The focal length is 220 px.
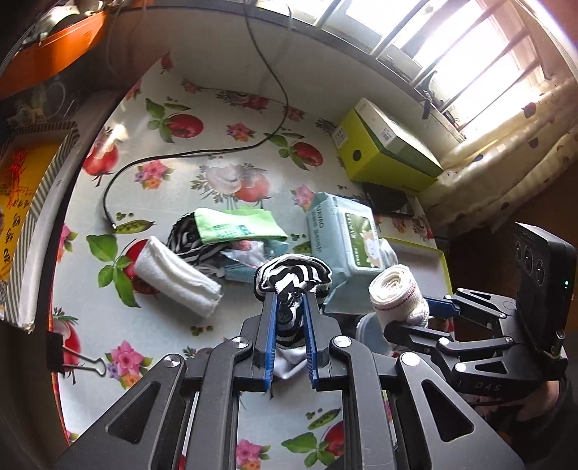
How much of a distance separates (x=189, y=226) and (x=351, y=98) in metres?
0.469

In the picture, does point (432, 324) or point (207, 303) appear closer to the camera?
point (207, 303)

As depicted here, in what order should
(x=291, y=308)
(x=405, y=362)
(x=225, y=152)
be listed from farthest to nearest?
(x=225, y=152), (x=291, y=308), (x=405, y=362)

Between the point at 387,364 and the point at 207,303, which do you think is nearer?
the point at 387,364

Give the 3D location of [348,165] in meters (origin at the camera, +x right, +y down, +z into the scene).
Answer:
(0.132, -0.167, 0.450)

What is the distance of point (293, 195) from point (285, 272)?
0.240 metres

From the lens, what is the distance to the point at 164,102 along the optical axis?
30.4cm

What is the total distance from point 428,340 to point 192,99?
519 mm

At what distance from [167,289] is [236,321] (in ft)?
0.287

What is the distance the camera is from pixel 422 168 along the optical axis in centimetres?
43.1

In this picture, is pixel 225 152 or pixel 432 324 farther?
pixel 432 324

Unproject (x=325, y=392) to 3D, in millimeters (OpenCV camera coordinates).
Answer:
(51, 202, 247)

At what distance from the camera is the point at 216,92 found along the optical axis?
0.389 meters

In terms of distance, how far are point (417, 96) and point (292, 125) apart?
1.148ft

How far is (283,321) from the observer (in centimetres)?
11.7

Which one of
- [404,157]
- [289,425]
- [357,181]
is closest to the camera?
[289,425]

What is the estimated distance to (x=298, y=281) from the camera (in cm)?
13.4

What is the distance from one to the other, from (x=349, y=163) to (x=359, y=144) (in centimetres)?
5.0

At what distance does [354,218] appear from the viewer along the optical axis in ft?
0.989

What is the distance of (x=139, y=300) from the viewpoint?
0.203 metres

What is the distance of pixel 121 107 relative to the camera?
0.219m

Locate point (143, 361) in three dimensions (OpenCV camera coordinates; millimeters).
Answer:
(-156, 130, 178)

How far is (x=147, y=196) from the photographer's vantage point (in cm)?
25.1
